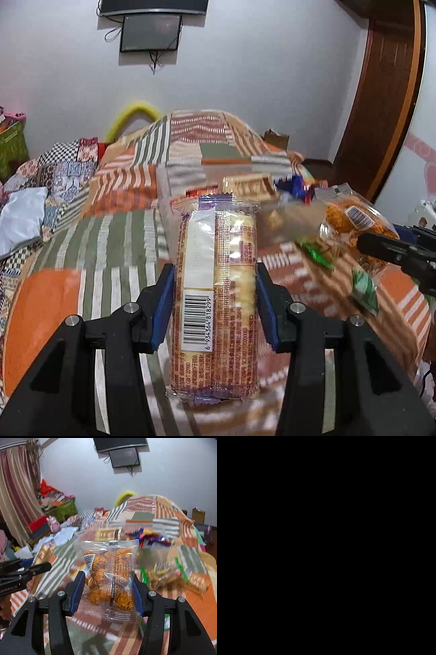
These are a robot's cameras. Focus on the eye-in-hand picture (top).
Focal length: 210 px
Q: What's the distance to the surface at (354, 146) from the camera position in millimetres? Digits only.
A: 1787
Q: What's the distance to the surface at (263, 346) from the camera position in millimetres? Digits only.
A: 176
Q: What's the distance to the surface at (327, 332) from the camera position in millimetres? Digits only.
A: 64
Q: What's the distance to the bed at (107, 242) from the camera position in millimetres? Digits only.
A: 259
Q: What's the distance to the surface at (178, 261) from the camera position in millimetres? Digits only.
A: 105
